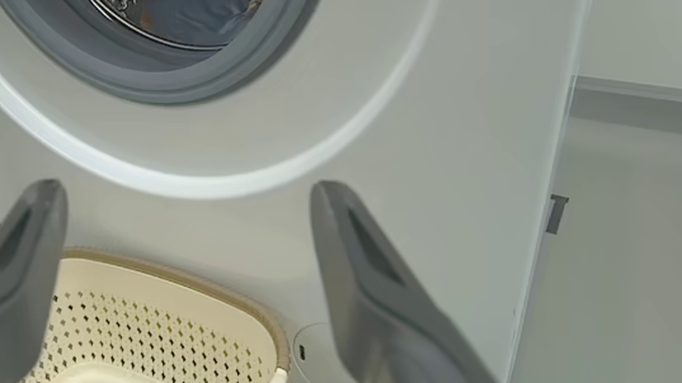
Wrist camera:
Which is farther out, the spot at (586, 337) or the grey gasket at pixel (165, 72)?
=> spot at (586, 337)
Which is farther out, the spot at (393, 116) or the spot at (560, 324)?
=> spot at (560, 324)
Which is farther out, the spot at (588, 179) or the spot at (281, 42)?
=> spot at (588, 179)
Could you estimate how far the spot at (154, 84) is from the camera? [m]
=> 0.447
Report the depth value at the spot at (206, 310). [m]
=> 0.497
